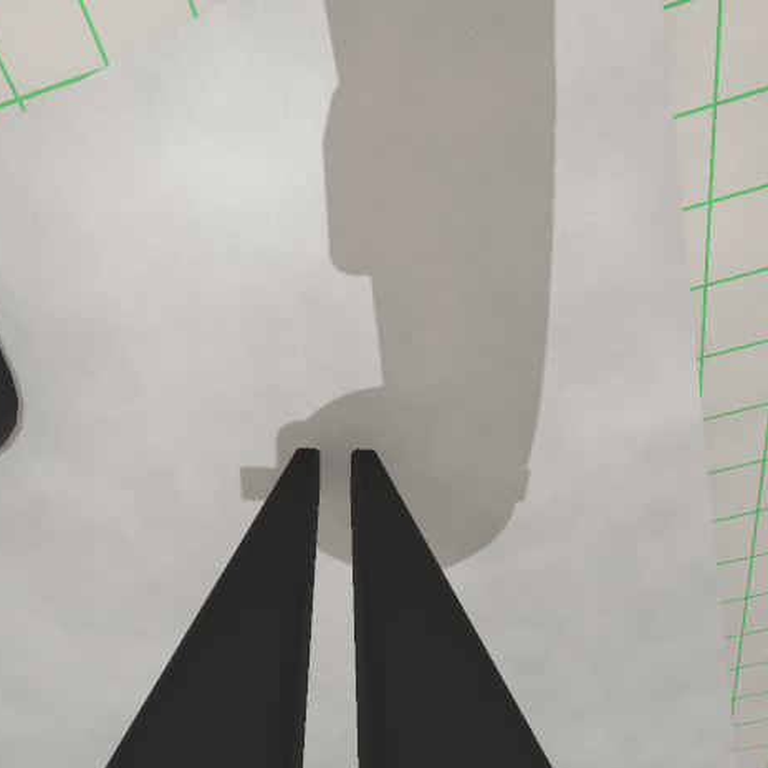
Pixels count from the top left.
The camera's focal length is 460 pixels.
the spot at pixel x=744, y=626 side relative to gripper (left/right): right
in-plane offset from the gripper axis to the spot at pixel x=720, y=737: 7.3 inches to the right; 6.3 inches down
the spot at pixel x=720, y=623 lateral offset from jaws: 6.2 inches to the right
